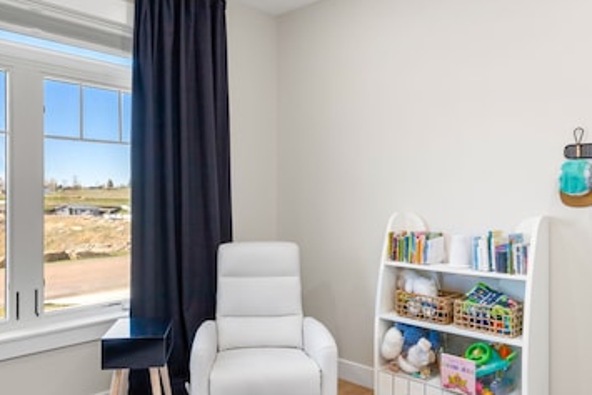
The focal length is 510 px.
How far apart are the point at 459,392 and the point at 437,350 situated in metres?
0.30

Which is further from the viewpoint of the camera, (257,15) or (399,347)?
(257,15)

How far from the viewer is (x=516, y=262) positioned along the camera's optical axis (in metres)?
2.47

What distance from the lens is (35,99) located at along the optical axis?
2.68 m

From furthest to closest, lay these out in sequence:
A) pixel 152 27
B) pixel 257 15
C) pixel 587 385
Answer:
pixel 257 15 > pixel 152 27 > pixel 587 385

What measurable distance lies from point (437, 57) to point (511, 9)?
1.50 ft

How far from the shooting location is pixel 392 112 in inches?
127

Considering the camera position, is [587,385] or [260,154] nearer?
[587,385]

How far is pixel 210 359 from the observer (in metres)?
2.41

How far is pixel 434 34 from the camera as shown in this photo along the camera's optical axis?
3009 millimetres

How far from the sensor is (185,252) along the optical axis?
122 inches

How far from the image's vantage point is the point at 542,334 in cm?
250

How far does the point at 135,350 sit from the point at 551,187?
2.16 meters

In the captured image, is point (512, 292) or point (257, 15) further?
point (257, 15)

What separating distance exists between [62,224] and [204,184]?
34.0 inches

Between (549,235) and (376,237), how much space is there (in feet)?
3.46

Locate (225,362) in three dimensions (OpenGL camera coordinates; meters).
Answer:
(-0.35, -0.82, -2.55)

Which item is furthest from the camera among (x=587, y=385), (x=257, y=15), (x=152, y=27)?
(x=257, y=15)

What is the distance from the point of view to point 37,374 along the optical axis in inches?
104

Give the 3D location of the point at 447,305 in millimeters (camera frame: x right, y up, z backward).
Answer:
(790, -566, -2705)

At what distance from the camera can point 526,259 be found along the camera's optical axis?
2457 mm

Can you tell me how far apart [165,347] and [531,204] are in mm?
1962

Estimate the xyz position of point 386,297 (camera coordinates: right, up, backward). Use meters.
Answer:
(0.51, -0.57, -2.93)
